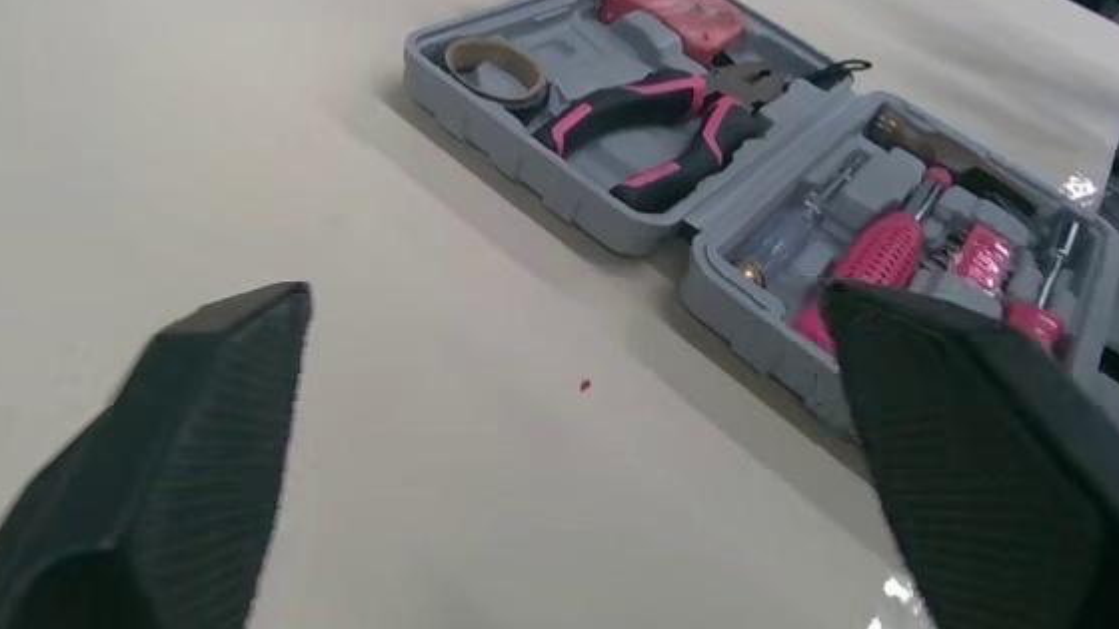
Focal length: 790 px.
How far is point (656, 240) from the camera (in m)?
0.25
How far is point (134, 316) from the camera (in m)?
0.19
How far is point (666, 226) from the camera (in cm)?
24.2
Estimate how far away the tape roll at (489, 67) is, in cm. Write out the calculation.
True size ≈ 3.9 cm
Opposite edges: (447, 46), (546, 95)
Size in the image = sqrt((546 - 447)^2 + (95 - 46)^2) = 110 px
Distance = focal length * true size / size in the image = 790 * 3.9 / 110 = 28.0 cm
